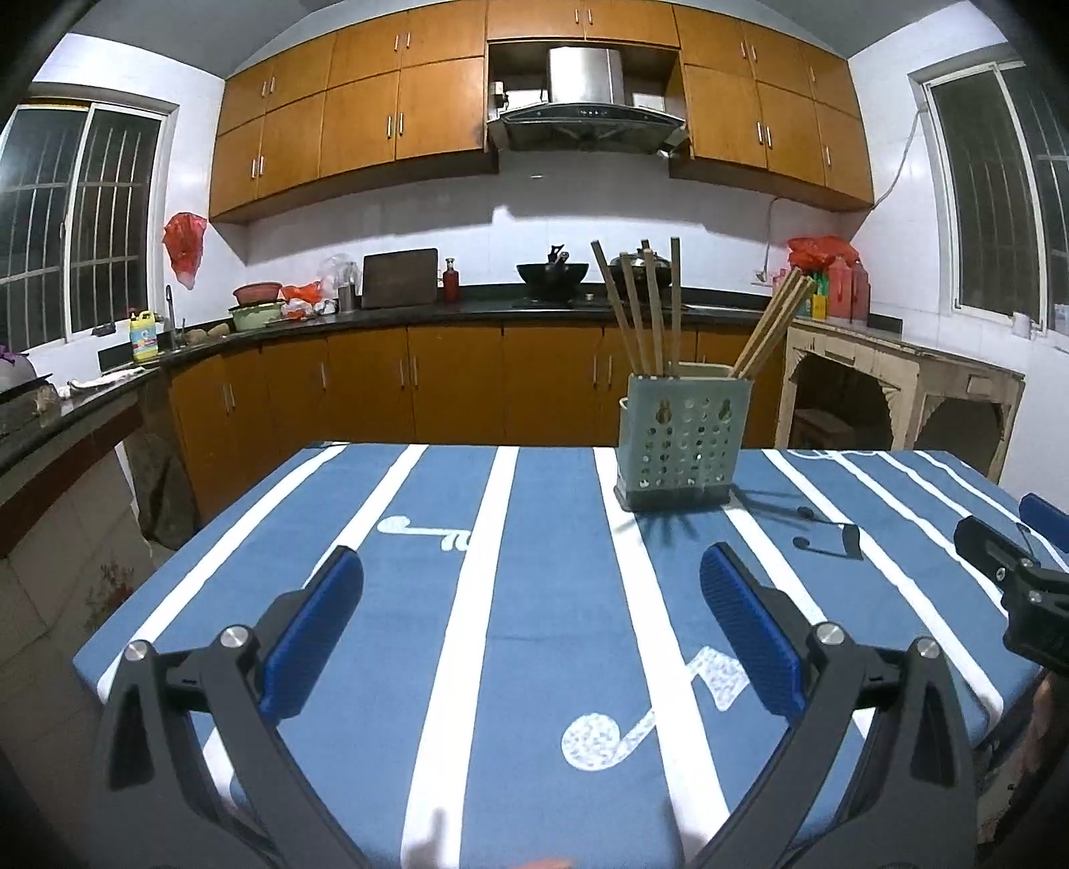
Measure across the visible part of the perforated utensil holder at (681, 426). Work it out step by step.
Actual size: about 15.7 cm
Edges: (678, 509), (687, 363)
Apparent size = sqrt((687 - 678)^2 + (509 - 363)^2) = 146 px
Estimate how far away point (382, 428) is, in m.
1.68
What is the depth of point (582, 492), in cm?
45.7
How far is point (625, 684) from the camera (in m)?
0.22
